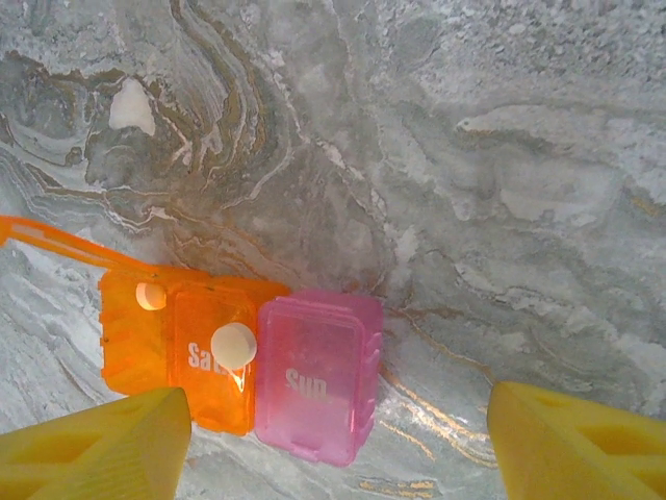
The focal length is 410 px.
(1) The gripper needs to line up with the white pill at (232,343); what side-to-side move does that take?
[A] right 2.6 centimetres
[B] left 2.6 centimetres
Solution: B
